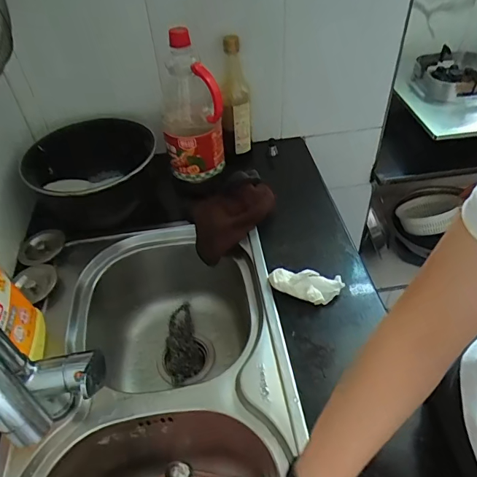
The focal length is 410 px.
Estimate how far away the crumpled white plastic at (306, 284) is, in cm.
62.2
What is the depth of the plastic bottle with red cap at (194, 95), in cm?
73.0
